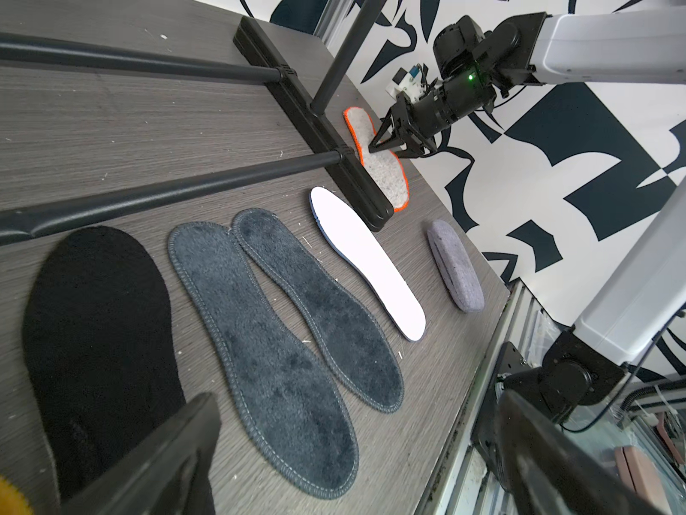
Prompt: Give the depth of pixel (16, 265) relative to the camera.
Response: ~19.4 cm

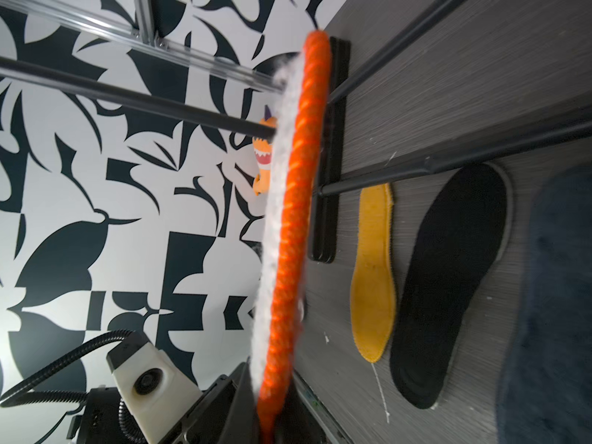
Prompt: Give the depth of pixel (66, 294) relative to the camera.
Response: ~57.5 cm

